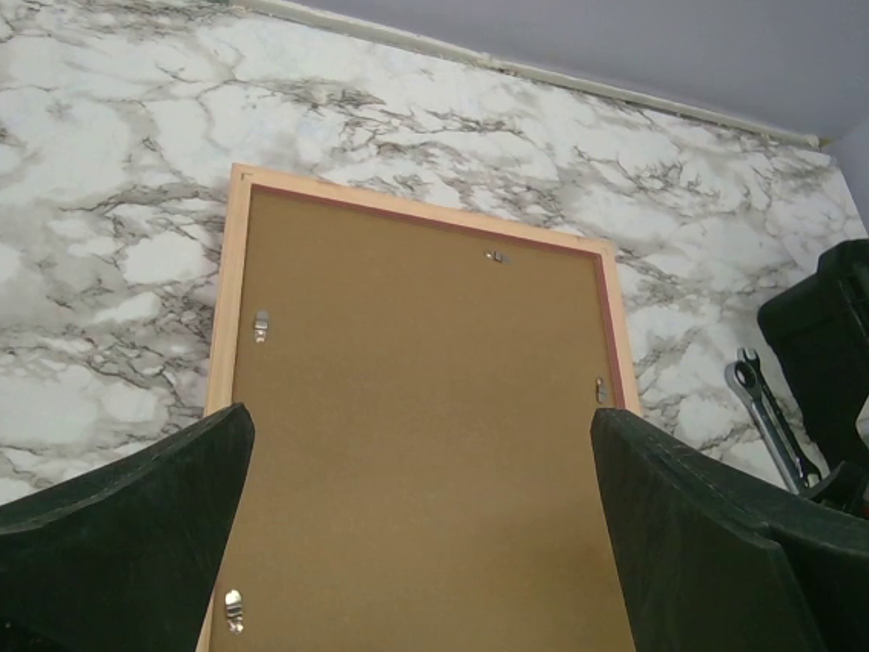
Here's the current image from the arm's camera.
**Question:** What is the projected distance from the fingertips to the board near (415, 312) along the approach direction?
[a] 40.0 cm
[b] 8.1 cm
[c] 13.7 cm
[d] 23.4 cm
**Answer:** [d]

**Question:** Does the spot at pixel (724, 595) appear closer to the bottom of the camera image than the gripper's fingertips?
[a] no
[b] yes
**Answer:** [b]

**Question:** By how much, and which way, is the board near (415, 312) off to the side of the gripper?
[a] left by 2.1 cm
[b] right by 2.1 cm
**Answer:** [a]

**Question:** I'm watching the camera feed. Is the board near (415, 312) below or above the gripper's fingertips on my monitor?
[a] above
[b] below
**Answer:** [a]

